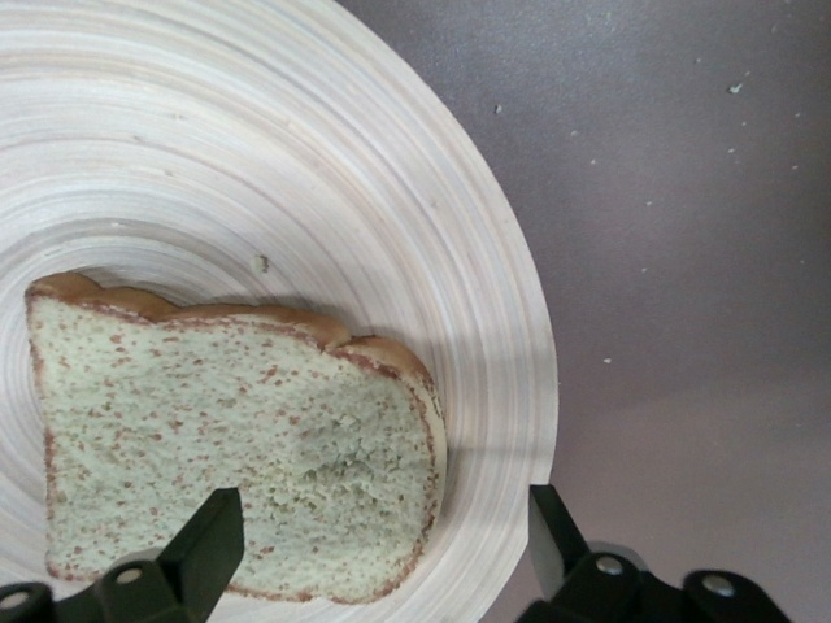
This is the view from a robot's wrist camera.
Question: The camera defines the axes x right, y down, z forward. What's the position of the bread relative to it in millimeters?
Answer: (-81, 29, 164)

